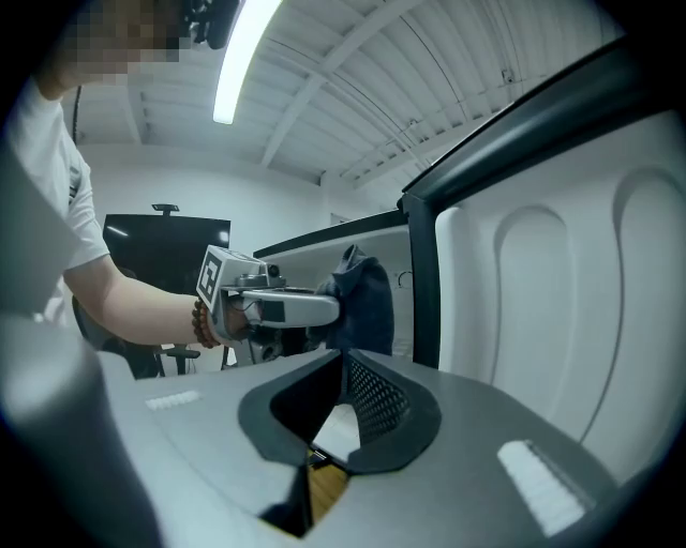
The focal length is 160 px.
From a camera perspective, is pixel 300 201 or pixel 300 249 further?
pixel 300 201

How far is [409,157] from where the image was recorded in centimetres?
186.7

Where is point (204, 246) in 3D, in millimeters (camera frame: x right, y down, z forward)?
(-1231, -209, 1129)

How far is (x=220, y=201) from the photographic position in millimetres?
1504

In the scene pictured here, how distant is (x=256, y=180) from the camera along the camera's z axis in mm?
1799

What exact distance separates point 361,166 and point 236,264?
2.719 meters

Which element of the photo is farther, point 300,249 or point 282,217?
point 282,217

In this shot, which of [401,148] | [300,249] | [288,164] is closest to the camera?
[300,249]

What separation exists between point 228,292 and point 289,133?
89.62 inches

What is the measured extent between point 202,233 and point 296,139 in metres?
1.584

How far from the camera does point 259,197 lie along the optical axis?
71.79 inches

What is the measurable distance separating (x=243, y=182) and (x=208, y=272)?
220.3cm

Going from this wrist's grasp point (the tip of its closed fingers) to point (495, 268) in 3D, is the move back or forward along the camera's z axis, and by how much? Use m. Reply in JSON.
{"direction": "back", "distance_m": 0.038}

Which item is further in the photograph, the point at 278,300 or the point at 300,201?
the point at 300,201

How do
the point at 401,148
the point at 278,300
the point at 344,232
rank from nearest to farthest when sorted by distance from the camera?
the point at 278,300, the point at 344,232, the point at 401,148

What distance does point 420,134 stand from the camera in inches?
61.28

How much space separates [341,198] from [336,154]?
682 millimetres

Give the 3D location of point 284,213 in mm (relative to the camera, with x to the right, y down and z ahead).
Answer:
(-831, -770, 2029)

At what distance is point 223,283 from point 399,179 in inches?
122.91

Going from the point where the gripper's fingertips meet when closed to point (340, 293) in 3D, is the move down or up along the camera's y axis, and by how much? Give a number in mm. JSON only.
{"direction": "up", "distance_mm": 33}

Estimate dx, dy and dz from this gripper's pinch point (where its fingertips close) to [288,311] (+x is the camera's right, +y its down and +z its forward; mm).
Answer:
(-44, -16, 31)

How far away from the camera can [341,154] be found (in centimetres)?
202.7

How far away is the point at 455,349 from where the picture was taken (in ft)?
0.253

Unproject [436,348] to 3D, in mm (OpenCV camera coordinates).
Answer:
(61, 52, 95)

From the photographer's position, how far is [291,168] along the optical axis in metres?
2.132

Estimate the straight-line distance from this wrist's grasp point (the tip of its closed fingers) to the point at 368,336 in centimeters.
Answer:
3.4

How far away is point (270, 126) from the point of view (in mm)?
1409
